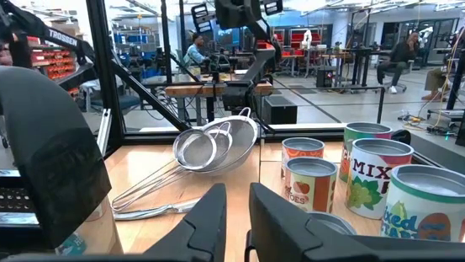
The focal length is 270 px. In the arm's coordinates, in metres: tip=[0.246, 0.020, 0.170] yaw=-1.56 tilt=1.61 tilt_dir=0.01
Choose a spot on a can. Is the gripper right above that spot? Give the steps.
Can: pixel (433, 194)
Going straight down, the gripper lands: below the picture
Error right in the picture ~ 0.165 m
Error up in the picture ~ 0.101 m
Picture right, in the arm's axes = (cos(yaw), sin(yaw)) = (cos(-1.56), sin(-1.56)) = (0.011, -1.000)
Picture up, in the arm's axes = (-sin(yaw), cos(yaw)) = (1.000, 0.011)
Move = error right * picture right + error up * picture up = 0.165 * (0.011, -1.000) + 0.101 * (1.000, 0.011) = (0.103, -0.164) m
Target = tip + move = (0.246, 0.020) + (0.103, -0.164) = (0.349, -0.144) m
Length of the move = sqrt(0.103**2 + (-0.164)**2) = 0.194 m
Lined up (within 0.02 m)? 0.194 >= 0.02, so no
